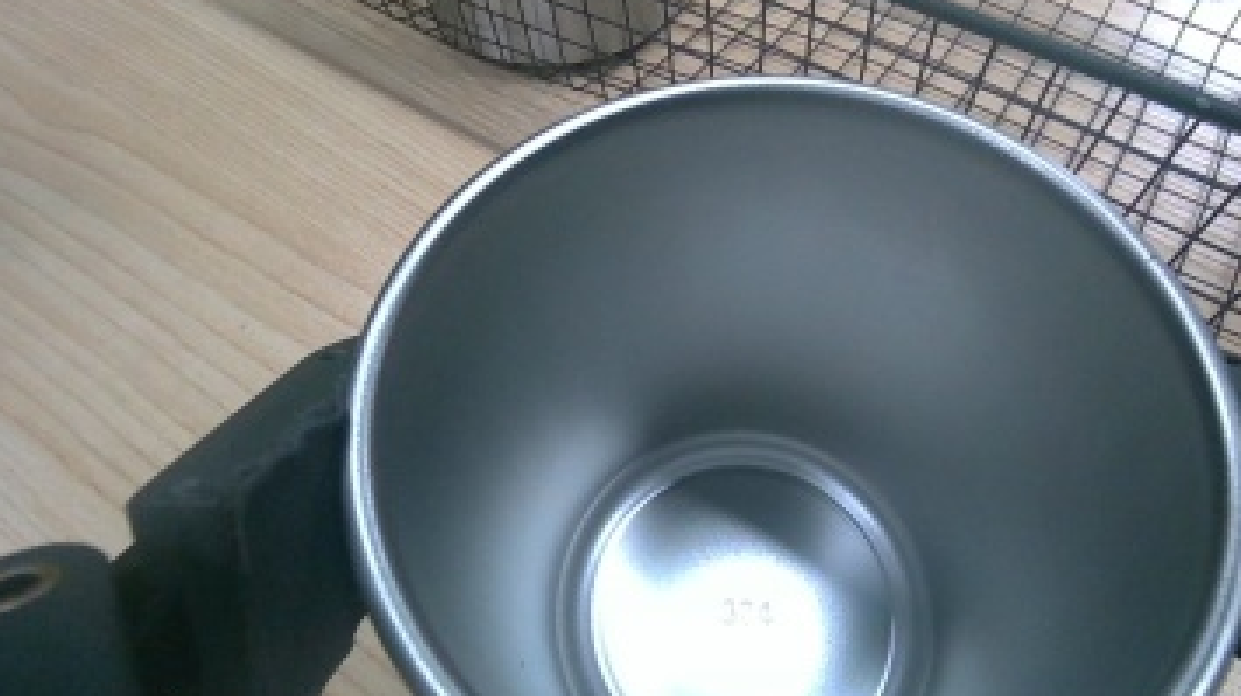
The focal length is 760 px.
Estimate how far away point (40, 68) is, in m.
0.264
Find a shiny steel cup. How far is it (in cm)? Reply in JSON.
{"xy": [798, 477], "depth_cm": 11.9}
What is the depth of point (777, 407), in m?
0.113
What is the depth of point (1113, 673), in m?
0.070
